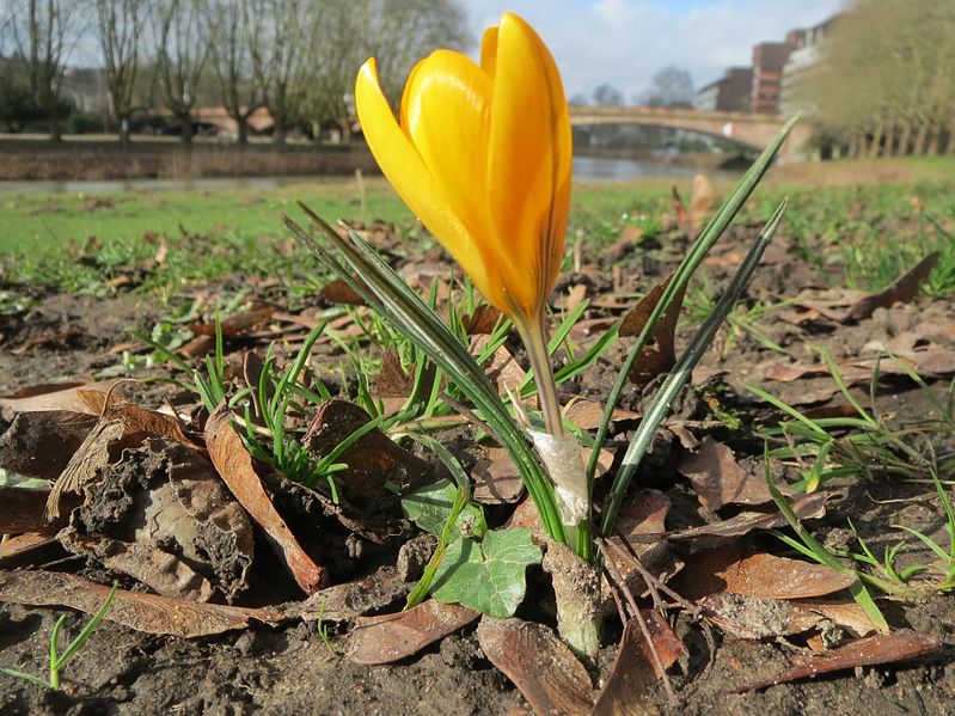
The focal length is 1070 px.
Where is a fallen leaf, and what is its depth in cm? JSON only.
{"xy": [858, 655], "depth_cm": 16.2}
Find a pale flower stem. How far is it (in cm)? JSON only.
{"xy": [542, 371], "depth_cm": 15.2}
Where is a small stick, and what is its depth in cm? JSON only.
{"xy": [638, 618], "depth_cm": 15.5}
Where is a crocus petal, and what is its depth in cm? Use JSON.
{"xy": [528, 157], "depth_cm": 13.2}
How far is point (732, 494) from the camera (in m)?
0.20
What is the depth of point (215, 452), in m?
0.19
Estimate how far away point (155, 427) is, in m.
0.20
